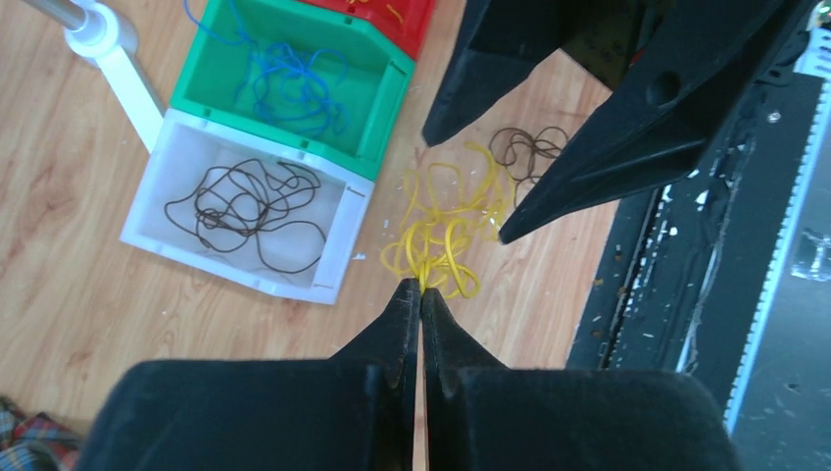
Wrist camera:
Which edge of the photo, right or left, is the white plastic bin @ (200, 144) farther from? Right
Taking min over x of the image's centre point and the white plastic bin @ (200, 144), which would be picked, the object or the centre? The object
